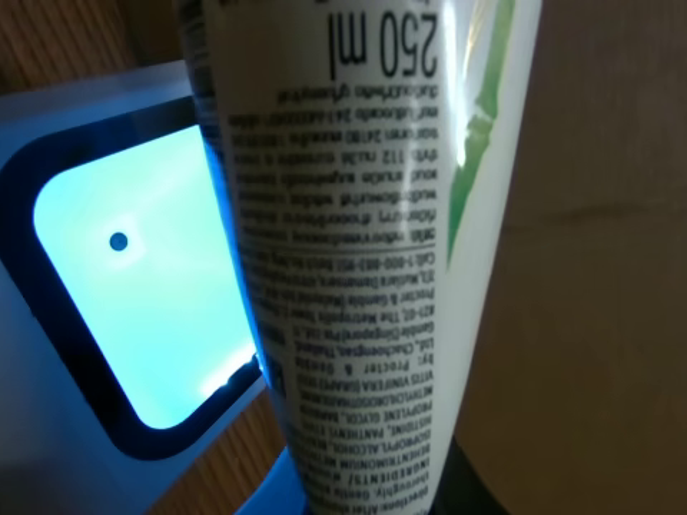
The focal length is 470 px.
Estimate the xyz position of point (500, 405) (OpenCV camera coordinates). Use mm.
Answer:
(90, 85, 260)

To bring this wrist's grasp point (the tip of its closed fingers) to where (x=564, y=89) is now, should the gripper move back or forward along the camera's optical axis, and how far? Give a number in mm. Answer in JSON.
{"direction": "forward", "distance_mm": 97}

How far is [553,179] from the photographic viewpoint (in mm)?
208

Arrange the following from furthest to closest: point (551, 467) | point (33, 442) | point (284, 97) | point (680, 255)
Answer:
point (551, 467) → point (680, 255) → point (33, 442) → point (284, 97)

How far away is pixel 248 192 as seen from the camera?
0.05 metres

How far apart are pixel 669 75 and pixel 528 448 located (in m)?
0.21

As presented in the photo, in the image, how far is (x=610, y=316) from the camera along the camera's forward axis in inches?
8.90

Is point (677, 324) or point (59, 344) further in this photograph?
point (677, 324)

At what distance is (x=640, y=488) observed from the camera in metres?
0.26

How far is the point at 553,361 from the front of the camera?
9.53 inches

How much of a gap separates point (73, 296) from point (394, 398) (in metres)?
0.07

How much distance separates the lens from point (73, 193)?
0.284 ft

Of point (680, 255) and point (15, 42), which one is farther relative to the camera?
point (680, 255)

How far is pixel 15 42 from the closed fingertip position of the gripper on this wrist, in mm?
165

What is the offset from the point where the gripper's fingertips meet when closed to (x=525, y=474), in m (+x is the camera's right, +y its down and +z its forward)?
(0.105, 0.098, 0.181)

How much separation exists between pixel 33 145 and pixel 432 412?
0.08m

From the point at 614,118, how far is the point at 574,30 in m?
0.04

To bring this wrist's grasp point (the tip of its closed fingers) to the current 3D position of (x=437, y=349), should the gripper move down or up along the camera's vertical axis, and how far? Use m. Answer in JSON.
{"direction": "up", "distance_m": 0.023}

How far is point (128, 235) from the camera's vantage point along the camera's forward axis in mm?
96

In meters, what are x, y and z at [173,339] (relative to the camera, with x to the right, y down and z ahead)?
(-0.038, 0.018, 0.106)

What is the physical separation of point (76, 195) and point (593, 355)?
24.2cm

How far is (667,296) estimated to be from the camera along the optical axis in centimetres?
21.6

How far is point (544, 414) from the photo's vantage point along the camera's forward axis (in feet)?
0.84

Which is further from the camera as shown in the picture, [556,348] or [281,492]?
[556,348]

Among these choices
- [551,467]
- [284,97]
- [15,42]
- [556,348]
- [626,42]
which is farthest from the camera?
[551,467]

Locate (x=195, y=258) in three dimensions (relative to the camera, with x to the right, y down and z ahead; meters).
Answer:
(-0.034, 0.000, 0.110)

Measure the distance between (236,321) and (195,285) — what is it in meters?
0.02
